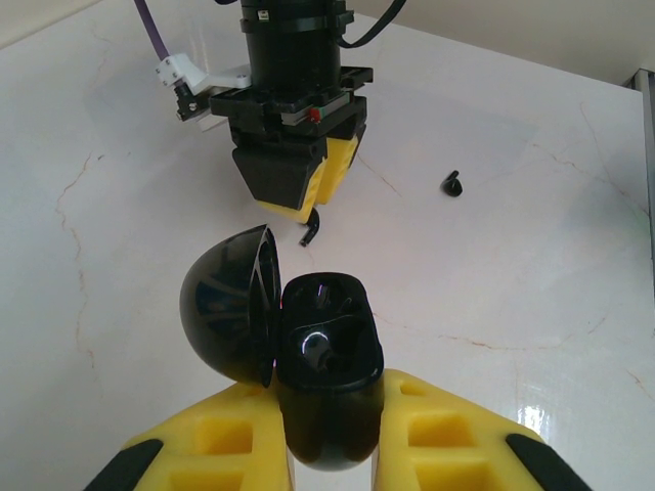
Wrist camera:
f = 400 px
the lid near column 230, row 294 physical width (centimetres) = 2.1
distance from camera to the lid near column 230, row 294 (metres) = 0.078
